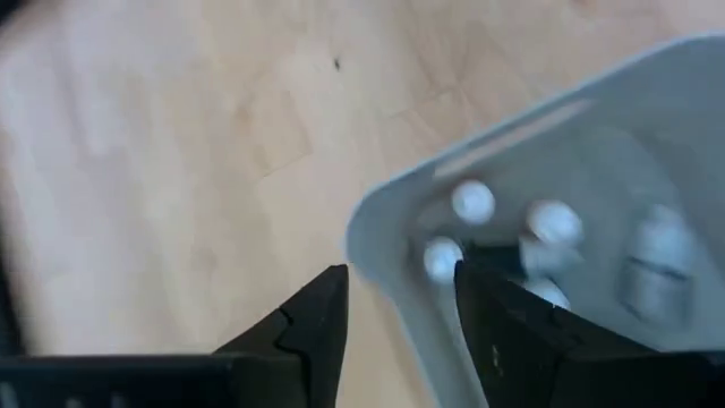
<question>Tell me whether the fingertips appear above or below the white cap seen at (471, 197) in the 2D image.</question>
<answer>In the 2D image, the fingertips are below the white cap seen at (471, 197).</answer>
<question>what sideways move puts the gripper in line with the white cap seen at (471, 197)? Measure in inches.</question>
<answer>Just about 1.5 inches to the right.</answer>
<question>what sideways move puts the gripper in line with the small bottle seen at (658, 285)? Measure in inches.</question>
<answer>Just about 4.6 inches to the right.</answer>
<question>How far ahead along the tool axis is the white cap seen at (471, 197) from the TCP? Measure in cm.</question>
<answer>Around 6.4 centimeters to go.</answer>
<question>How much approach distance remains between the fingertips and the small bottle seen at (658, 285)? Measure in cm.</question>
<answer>About 4.1 centimeters.</answer>
